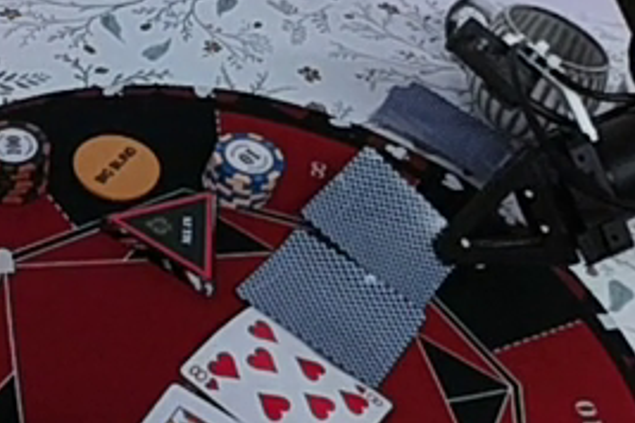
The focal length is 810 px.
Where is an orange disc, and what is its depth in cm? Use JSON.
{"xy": [117, 169], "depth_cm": 43.2}
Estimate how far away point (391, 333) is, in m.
0.412
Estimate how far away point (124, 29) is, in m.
0.537
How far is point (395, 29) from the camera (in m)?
0.649
